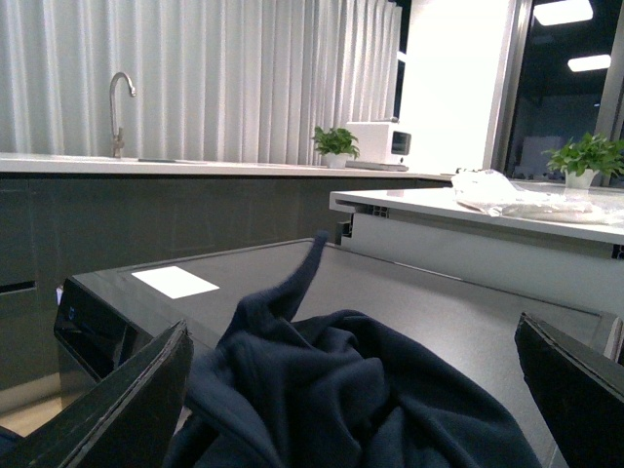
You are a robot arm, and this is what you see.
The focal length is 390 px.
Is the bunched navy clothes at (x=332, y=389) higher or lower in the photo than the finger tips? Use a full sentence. In the photo, the bunched navy clothes at (x=332, y=389) appears lower than the finger tips.
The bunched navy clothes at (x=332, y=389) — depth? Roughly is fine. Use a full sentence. Along the camera's viewing axis, the bunched navy clothes at (x=332, y=389) are 210mm out.
